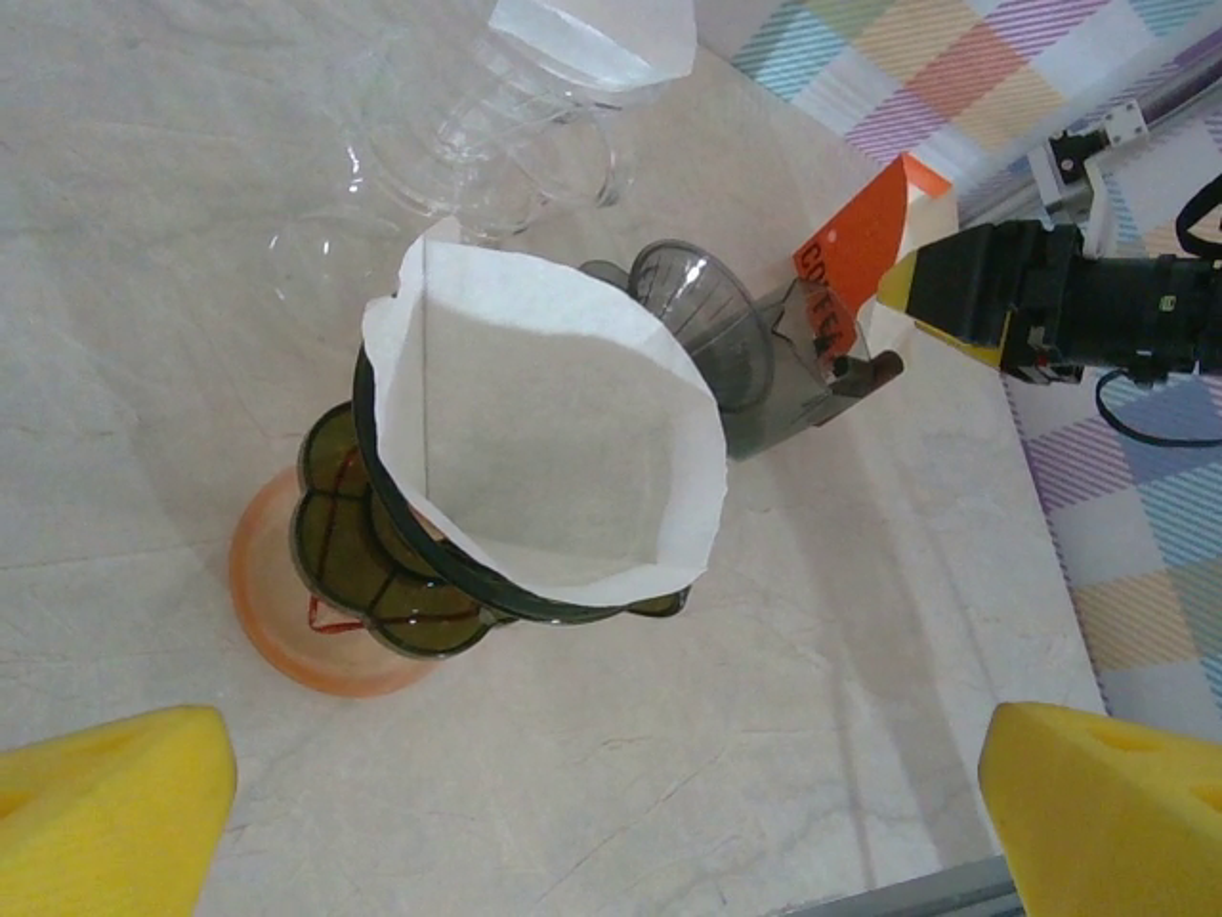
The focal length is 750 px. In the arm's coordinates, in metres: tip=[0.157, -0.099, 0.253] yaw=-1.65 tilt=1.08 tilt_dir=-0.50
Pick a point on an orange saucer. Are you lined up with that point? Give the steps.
Orange saucer: pixel (287, 612)
Where the gripper would land if it went straight down: (192, 816)
Offset right in the picture ≈ 0.016 m
Offset up in the picture ≈ 0.074 m
Picture right, in the arm's axes = (cos(yaw), sin(yaw)) = (cos(-1.65), sin(-1.65)) = (-0.079, -0.997)
Picture up, in the arm's axes = (-sin(yaw), cos(yaw)) = (0.997, -0.079)
Move = offset right × picture right + offset up × picture up = 0.016 × (-0.079, -0.997) + 0.074 × (0.997, -0.079) = (0.073, -0.022) m
Goal = tip + move = (0.157, -0.099) + (0.073, -0.022) = (0.230, -0.121) m
Distance to move = √(0.073² + (-0.022)²) = 0.076 m
Lined up (within 0.02 m)? 0.076 ≥ 0.02, so no
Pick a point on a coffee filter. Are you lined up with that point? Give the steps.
Coffee filter: pixel (552, 440)
Where the gripper would land if it went straight down: (192, 816)
Offset right in the picture ≈ 0.053 m
Offset up in the picture ≈ 0.104 m
Picture right, in the arm's axes = (cos(yaw), sin(yaw)) = (cos(-1.65), sin(-1.65)) = (-0.079, -0.997)
Picture up, in the arm's axes = (-sin(yaw), cos(yaw)) = (0.997, -0.079)
Move = offset right × picture right + offset up × picture up = 0.053 × (-0.079, -0.997) + 0.104 × (0.997, -0.079) = (0.100, -0.061) m
Goal = tip + move = (0.157, -0.099) + (0.100, -0.061) = (0.257, -0.160) m
Distance to move = √(0.100² + (-0.061)²) = 0.117 m
Lined up (within 0.02 m)? 0.117 ≥ 0.02, so no
